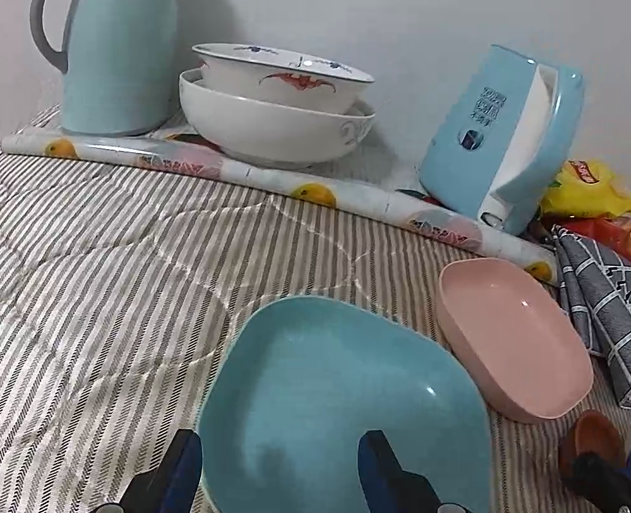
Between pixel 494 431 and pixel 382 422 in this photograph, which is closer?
pixel 382 422

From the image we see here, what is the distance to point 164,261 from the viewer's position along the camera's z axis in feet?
0.826

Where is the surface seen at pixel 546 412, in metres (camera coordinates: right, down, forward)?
(0.174, 0.104, 0.234)

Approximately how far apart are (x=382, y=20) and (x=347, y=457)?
0.463 metres

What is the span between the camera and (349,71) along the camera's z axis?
0.405m

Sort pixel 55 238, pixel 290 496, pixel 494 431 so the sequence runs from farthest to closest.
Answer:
pixel 55 238
pixel 494 431
pixel 290 496

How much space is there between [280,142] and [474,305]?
21.1cm

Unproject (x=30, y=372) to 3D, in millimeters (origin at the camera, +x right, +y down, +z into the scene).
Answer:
(-156, 56, 164)

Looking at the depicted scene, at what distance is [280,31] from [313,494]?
0.472 m

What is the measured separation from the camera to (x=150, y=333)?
20.6 centimetres

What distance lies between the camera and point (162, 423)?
168 millimetres

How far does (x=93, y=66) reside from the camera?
0.307 meters

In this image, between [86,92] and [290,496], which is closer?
[290,496]

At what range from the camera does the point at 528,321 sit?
311 mm

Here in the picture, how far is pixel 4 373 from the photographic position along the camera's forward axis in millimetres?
158

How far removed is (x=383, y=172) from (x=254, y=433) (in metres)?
0.351

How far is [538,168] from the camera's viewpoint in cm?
29.6

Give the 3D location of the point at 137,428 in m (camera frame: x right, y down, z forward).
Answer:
(-0.088, 0.082, 0.162)

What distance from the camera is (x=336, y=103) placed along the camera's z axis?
330mm

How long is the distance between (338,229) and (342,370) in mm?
149

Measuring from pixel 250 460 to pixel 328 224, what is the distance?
216mm

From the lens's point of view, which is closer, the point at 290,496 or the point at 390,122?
the point at 290,496

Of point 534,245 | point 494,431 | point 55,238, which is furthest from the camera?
point 534,245
